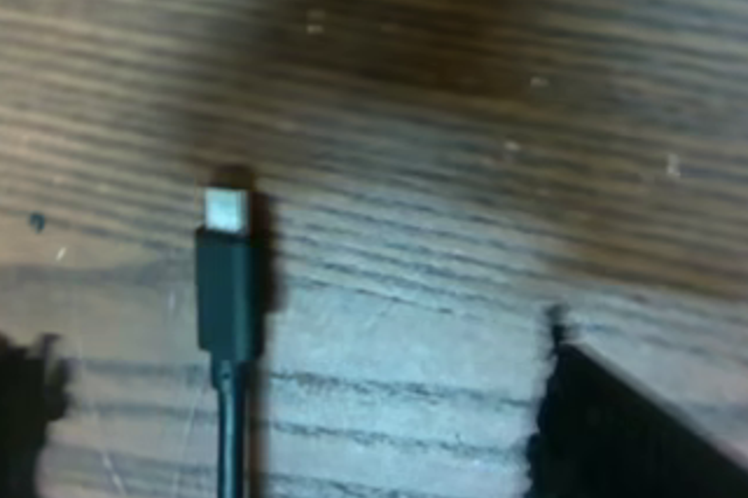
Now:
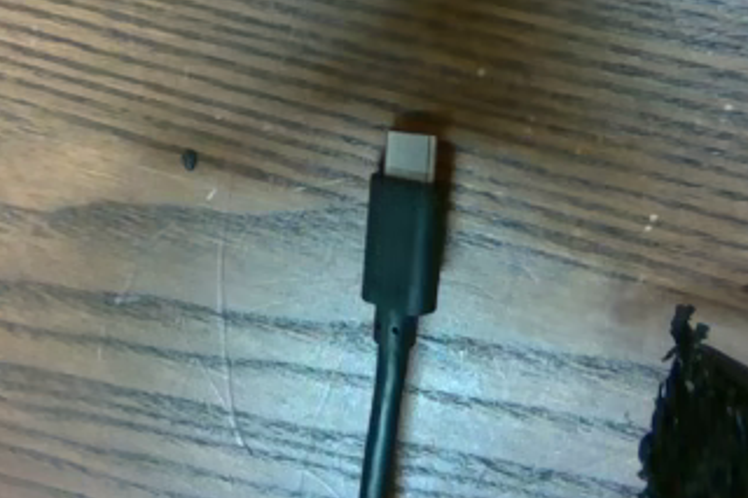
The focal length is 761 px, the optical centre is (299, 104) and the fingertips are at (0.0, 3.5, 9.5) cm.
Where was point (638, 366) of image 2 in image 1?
[461, 390]
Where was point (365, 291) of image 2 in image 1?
[200, 339]
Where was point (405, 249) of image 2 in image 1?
[228, 299]
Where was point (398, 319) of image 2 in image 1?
[229, 365]
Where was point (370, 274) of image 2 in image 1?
[202, 324]
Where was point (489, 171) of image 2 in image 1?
[306, 218]
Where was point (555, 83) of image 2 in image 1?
[355, 134]
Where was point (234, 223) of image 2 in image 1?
[86, 278]
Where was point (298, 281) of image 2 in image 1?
[150, 329]
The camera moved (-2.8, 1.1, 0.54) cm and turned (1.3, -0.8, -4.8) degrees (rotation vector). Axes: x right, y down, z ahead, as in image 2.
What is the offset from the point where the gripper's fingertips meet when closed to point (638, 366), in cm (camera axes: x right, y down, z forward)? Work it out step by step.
In image 1: (461, 390)
Lens distortion: small
With the camera's turn undone = (461, 390) rotated by (-1.3, 0.8, 4.8) degrees = (448, 424)
Disparity in x = 448 − 638 = -190 px
Pixels from centre = 448 − 299 = 149 px
Depth = (focal length × move right − pixels from centre × move ahead) ÷ disparity = (761 × (-2.8) − 149 × 0.54) ÷ (-190) = (-2130.8 − 80.46) ÷ (-190) = -2211.26 ÷ (-190) = 11.6 cm
Right of the camera = (x − centre x) × depth ÷ focal length = (638 − 299) × 11.6 ÷ 761 = 5.2 cm
Down from the camera = (y − centre y) × depth ÷ focal length = (366 − 104) × 11.6 ÷ 761 = 4.0 cm
Offset = (right, down, depth) − fingertips = (5.2, 4.0, 11.6) − (0.0, 3.5, 9.5) = (5.2, 0.5, 2.1) cm
Between the fingers? no
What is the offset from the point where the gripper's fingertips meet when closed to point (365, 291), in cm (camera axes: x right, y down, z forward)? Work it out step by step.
In image 1: (200, 339)
Lens distortion: small
With the camera's turn undone = (200, 339) rotated by (-1.3, 0.8, 4.8) degrees = (190, 349)
Disparity in x = 190 − 365 = -175 px
Pixels from centre = 190 − 299 = -109 px
Depth = (focal length × move right − pixels from centre × move ahead) ÷ disparity = (761 × (-2.8) − (-109) × 0.54) ÷ (-175) = (-2130.8 − (-58.86)) ÷ (-175) = -2071.94 ÷ (-175) = 11.8 cm
Right of the camera = (x − centre x) × depth ÷ focal length = (365 − 299) × 11.8 ÷ 761 = 1.0 cm
Down from the camera = (y − centre y) × depth ÷ focal length = (291 − 104) × 11.8 ÷ 761 = 2.9 cm
Offset = (right, down, depth) − fingertips = (1.0, 2.9, 11.8) − (0.0, 3.5, 9.5) = (1.0, -0.6, 2.3) cm
Between the fingers? no
